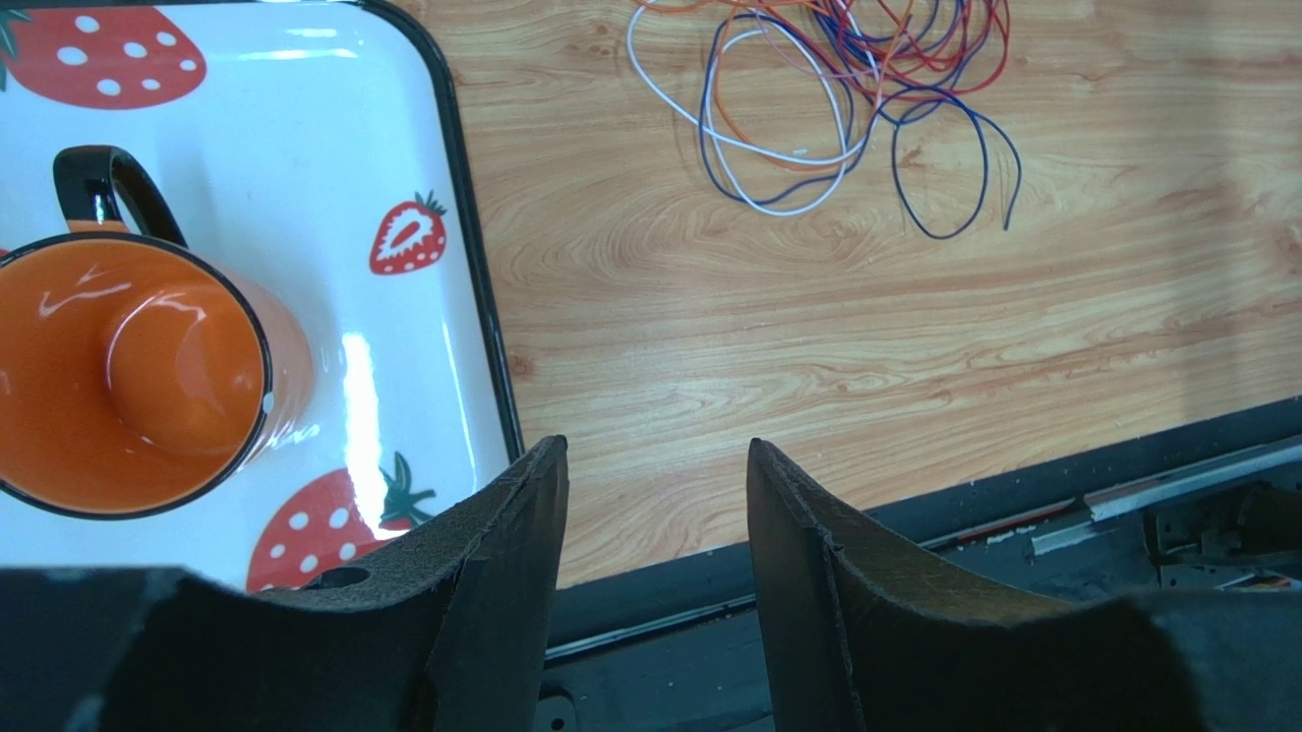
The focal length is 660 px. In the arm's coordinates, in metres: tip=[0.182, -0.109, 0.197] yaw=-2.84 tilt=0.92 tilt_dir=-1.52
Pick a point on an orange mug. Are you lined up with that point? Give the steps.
Orange mug: pixel (156, 354)
Where the gripper would land, going straight down: (543, 410)
Error right in the picture ≈ -0.163 m
Error up in the picture ≈ 0.026 m
Picture right, in the arm's axes = (cos(yaw), sin(yaw)) = (cos(-2.84), sin(-2.84)) = (-0.955, -0.297)
Picture up, in the arm's axes = (-sin(yaw), cos(yaw)) = (0.297, -0.955)
Move = error right × picture right + error up × picture up = -0.163 × (-0.955, -0.297) + 0.026 × (0.297, -0.955) = (0.163, 0.024) m
New position = tip + move = (0.182, -0.109) + (0.163, 0.024) = (0.345, -0.085) m
Distance to move = √(0.163² + 0.024²) = 0.165 m
Lined up (within 0.02 m)? 0.165 ≥ 0.02, so no
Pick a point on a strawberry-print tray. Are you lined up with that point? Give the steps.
Strawberry-print tray: pixel (278, 105)
Where the gripper would land, going straight down: (543, 410)
Error right in the picture ≈ -0.119 m
Error up in the picture ≈ 0.136 m
Picture right, in the arm's axes = (cos(yaw), sin(yaw)) = (cos(-2.84), sin(-2.84)) = (-0.955, -0.297)
Picture up, in the arm's axes = (-sin(yaw), cos(yaw)) = (0.297, -0.955)
Move = error right × picture right + error up × picture up = -0.119 × (-0.955, -0.297) + 0.136 × (0.297, -0.955) = (0.154, -0.095) m
New position = tip + move = (0.182, -0.109) + (0.154, -0.095) = (0.336, -0.204) m
Distance to move = √(0.154² + (-0.095)²) = 0.181 m
Lined up (within 0.02 m)? 0.181 ≥ 0.02, so no
